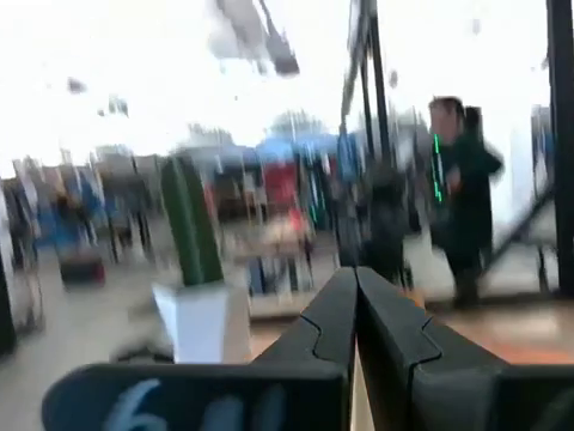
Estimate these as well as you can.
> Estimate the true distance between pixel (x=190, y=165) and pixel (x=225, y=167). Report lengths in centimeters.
389.7cm
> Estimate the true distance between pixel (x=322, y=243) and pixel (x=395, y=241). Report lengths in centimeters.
123.7cm
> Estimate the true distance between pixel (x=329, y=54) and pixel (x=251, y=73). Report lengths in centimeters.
86.9cm
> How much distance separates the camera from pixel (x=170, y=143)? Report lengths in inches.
I'd estimate 178.5in.
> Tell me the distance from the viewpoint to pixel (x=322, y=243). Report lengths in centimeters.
I'd say 181.0cm.
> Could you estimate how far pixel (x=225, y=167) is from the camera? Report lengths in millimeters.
That's 4456mm.
